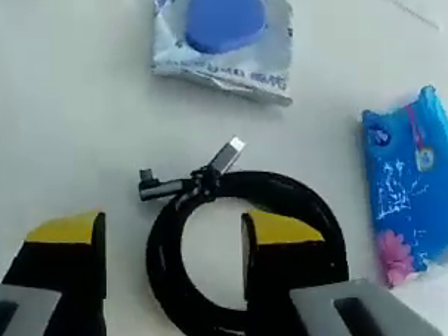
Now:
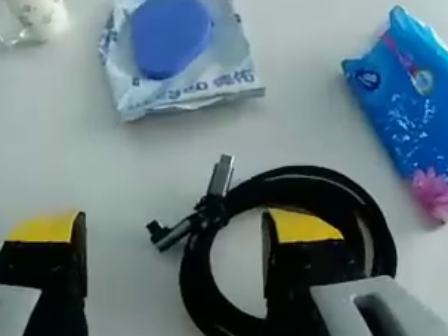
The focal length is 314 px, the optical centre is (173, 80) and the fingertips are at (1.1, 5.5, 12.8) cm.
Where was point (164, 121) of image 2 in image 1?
[190, 88]
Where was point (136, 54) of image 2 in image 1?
[188, 20]
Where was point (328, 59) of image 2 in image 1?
[352, 104]
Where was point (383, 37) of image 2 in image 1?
[407, 107]
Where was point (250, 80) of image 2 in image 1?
[282, 88]
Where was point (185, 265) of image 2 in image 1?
[158, 225]
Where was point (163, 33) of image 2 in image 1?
[219, 13]
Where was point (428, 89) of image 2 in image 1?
[426, 167]
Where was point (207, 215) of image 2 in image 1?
[201, 184]
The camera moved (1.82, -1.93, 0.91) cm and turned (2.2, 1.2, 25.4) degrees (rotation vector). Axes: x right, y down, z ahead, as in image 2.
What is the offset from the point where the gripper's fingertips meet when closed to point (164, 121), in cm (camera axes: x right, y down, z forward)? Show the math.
In image 1: (190, 88)
Lens distortion: small
Without the rotation = (190, 88) rotated by (-2.2, -1.2, -25.4) degrees = (188, 93)
Parallax in y = 93 - 121 = -28 px
Pixels from centre = 93 - 80 = 13 px
Depth = (focal length × move down - pixels from centre × move ahead) / parallax = (314 × (-1.93) - 13 × 0.91) / (-28) = (-606.02 - 11.83) / (-28) = -617.85 / (-28) = 22.1 cm
Right of the camera = (x - centre x) × depth / focal length = (164 - 173) × 22.1 / 314 = -0.6 cm
Down from the camera = (y - centre y) × depth / focal length = (121 - 80) × 22.1 / 314 = 2.9 cm
Offset = (right, down, depth) - fingertips = (-0.6, 2.9, 22.1) - (1.1, 5.5, 12.8) = (-1.7, -2.6, 9.3) cm
Between the fingers? no
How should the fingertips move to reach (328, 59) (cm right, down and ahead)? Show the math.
In image 1: (352, 104)
Lens distortion: too large to triangulate
Depth by eye ≈ 21.9 cm
Right of the camera ≈ 11.9 cm
Down from the camera ≈ -1.6 cm
Offset = (right, down, depth) - fingertips = (11.9, -1.6, 21.9) - (1.1, 5.5, 12.8) = (10.8, -7.1, 9.1) cm
Between the fingers? no
